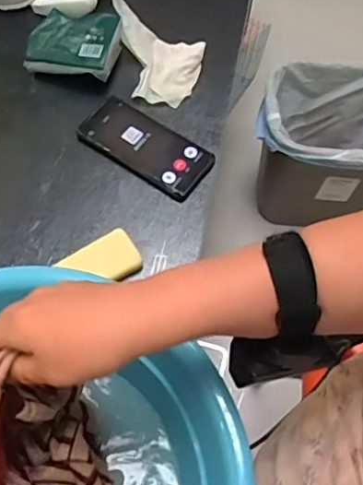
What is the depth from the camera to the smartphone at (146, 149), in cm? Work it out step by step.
Opposite edges: (93, 113), (201, 182)
Physical size parallel to the image plane ~ 15.8 cm
Size in the image = sqrt((201 - 93)**2 + (182 - 113)**2) = 128 px
Focal length ~ 550 px
Depth = focal length * physical size / size in the image = 550 * 15.8 / 128 = 67.9 cm
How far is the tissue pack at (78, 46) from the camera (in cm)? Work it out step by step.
Opposite edges: (26, 47), (120, 47)
Physical size parallel to the image plane ~ 12.5 cm
Size in the image = 120 - 26 = 94 px
Depth = focal length * physical size / size in the image = 550 * 12.5 / 94 = 73.1 cm
